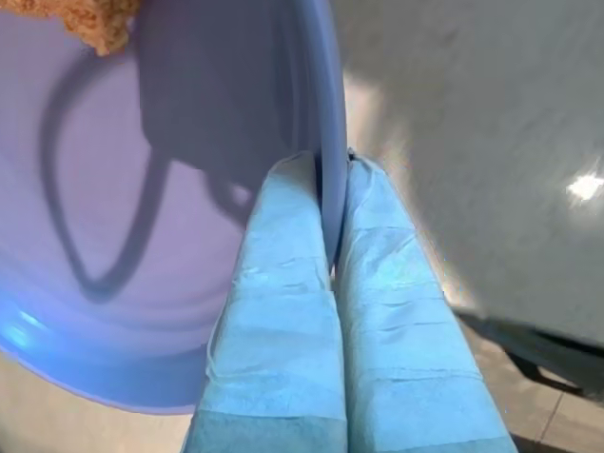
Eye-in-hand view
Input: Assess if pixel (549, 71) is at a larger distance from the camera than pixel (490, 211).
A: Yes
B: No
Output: B
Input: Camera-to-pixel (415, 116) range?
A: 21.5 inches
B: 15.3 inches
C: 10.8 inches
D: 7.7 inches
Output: D
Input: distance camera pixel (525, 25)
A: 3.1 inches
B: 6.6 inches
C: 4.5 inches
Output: B
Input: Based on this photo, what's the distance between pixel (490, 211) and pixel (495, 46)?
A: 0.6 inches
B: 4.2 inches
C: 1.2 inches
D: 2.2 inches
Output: D
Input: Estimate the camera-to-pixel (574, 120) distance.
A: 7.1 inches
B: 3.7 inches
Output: A
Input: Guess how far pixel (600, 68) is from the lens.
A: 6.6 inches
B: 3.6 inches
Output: A
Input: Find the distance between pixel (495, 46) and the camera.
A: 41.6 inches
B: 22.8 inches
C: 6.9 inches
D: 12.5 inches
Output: C
